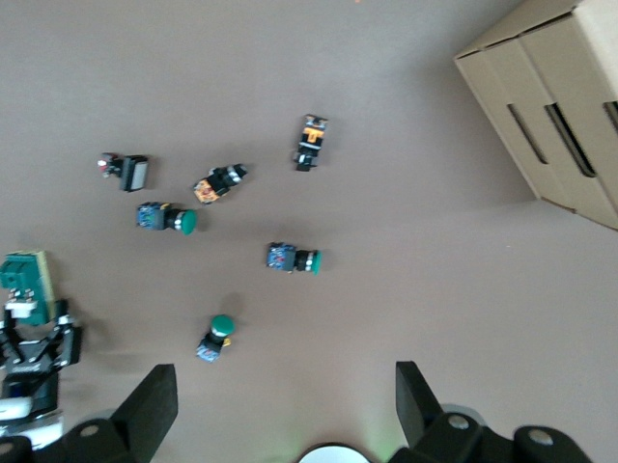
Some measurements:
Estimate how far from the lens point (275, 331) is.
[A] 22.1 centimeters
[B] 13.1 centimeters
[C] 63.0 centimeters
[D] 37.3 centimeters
C
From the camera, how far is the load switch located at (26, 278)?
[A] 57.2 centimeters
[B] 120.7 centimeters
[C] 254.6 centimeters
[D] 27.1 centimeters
A
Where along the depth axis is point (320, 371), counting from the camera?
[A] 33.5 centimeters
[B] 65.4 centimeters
B
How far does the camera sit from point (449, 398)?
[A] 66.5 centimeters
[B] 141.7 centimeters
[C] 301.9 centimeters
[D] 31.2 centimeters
A
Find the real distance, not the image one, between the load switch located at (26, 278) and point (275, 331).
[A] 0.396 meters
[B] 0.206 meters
A
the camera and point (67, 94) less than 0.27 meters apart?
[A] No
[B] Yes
A
